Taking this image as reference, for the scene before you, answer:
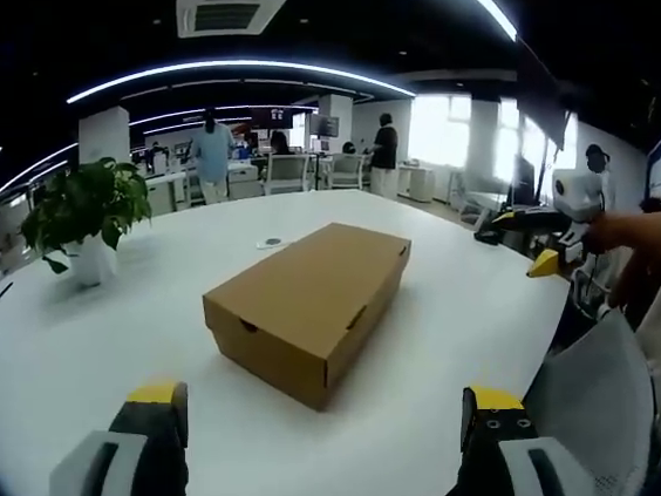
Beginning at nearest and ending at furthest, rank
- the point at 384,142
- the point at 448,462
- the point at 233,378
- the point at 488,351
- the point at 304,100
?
1. the point at 448,462
2. the point at 233,378
3. the point at 488,351
4. the point at 384,142
5. the point at 304,100

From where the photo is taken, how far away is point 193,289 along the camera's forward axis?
41.0 centimetres

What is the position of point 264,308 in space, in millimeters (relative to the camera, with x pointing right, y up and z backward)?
(-64, -58, -227)

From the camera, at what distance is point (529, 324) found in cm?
33.9

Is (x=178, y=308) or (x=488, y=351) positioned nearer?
(x=488, y=351)

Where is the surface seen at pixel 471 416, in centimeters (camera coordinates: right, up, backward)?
(6.0, -6.8, -7.2)

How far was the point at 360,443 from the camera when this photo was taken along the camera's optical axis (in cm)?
17.8

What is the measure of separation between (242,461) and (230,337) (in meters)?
0.133

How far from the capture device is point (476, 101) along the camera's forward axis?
3.435 meters

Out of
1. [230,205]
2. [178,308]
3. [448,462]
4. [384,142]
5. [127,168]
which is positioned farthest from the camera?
[384,142]

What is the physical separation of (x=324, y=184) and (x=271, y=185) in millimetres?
1294

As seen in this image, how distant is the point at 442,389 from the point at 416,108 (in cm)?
573.0

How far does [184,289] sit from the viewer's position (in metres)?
0.408

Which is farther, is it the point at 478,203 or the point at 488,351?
the point at 478,203

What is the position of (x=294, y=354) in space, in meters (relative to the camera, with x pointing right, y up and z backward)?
(-0.030, -0.088, -0.190)

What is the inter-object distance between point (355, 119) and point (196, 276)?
6630mm

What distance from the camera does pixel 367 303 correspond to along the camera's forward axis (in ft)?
0.805

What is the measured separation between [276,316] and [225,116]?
6668 millimetres

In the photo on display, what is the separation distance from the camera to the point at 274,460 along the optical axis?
0.157 m

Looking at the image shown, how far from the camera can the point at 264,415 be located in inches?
7.99

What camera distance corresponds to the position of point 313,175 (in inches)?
154.39

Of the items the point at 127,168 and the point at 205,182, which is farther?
the point at 205,182

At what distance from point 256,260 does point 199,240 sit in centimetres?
23.3
